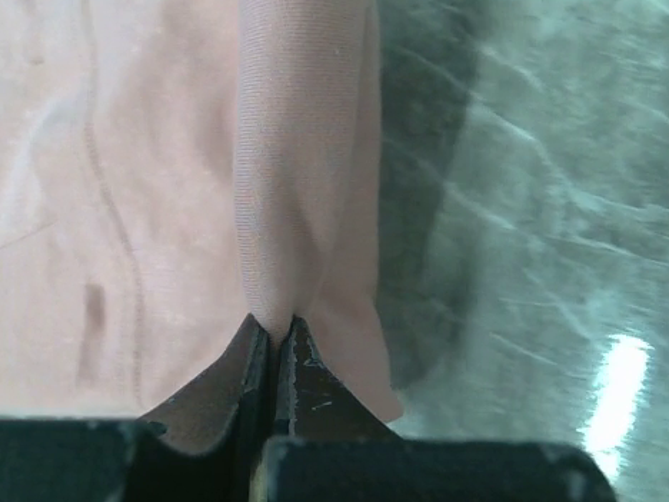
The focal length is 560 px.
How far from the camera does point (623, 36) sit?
0.185m

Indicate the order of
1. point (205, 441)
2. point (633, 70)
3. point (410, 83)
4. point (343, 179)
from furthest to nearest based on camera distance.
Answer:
1. point (410, 83)
2. point (633, 70)
3. point (343, 179)
4. point (205, 441)

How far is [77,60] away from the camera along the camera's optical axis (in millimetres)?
220

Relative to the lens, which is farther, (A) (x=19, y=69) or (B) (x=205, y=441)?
(A) (x=19, y=69)

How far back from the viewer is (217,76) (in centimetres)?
20.9

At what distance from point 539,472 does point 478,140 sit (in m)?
0.177

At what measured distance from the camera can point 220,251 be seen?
21.4cm

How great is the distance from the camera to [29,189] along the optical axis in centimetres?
23.2

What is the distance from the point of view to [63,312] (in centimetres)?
23.6

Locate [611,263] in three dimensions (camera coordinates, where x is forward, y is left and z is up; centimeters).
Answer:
(18.6, -9.0, -0.4)

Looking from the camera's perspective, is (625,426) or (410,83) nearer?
(625,426)

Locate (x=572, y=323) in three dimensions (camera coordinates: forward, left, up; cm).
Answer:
(18.9, -7.9, -2.4)

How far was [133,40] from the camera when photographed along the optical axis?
0.214 meters

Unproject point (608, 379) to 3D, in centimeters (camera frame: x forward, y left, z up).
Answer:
(18.6, -8.9, -4.2)

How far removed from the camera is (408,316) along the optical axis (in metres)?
0.205

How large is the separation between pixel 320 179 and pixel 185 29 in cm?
10.2

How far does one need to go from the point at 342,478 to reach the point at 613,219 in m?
0.180

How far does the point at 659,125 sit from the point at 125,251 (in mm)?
198

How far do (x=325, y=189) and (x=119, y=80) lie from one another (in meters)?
0.114

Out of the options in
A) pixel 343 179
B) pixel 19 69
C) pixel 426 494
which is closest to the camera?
pixel 426 494

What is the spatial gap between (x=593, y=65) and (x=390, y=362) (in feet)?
0.400

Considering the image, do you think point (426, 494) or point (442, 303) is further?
point (442, 303)

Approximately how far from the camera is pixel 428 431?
0.665 feet
